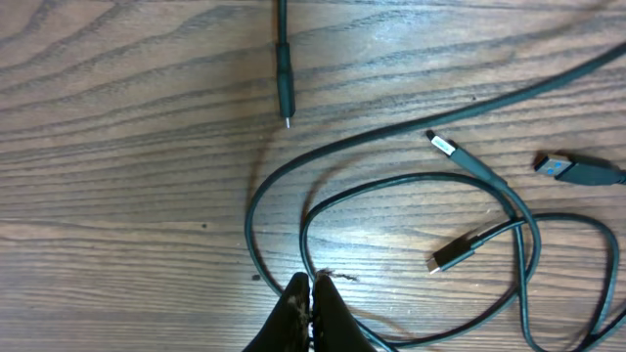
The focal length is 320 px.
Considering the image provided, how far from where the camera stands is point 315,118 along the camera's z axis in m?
0.17

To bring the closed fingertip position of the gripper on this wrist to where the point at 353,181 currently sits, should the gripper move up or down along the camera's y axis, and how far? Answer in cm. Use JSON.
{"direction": "up", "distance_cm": 3.1}

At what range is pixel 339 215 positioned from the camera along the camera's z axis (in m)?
0.19

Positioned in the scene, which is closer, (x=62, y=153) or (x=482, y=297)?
(x=62, y=153)

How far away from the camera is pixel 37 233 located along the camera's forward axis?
199mm

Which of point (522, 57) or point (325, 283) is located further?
point (522, 57)

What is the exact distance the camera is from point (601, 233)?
194 millimetres

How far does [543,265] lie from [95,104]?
11.22 inches

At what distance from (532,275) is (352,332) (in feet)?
0.65

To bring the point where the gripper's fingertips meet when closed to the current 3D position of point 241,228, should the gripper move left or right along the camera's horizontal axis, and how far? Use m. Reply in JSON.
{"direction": "left", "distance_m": 0.044}

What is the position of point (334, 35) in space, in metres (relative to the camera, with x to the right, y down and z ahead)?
(0.010, -0.069, 0.155)

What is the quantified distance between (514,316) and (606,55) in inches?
6.72

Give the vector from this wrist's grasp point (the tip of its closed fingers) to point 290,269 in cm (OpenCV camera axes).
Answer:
(-1.5, 2.7, 11.2)

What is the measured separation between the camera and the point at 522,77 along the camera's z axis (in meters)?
0.16

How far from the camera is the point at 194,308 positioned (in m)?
0.22

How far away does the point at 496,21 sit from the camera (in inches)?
5.95

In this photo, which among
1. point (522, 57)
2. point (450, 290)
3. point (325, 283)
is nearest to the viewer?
point (325, 283)

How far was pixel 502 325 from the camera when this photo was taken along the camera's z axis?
0.22m

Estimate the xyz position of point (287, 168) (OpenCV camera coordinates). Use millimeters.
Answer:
(-15, -5, 181)

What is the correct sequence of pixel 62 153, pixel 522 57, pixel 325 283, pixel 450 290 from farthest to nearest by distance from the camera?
pixel 450 290 > pixel 62 153 > pixel 522 57 > pixel 325 283

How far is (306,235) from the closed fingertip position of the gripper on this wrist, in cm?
10.1

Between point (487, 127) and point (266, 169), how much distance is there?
12.3 cm

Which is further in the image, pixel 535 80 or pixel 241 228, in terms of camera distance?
pixel 241 228

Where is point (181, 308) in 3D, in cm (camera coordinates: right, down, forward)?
(-9.3, 9.2, 22.1)

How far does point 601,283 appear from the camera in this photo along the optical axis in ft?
0.68

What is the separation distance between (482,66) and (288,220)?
13.4 cm

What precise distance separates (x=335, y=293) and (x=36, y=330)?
0.893 ft
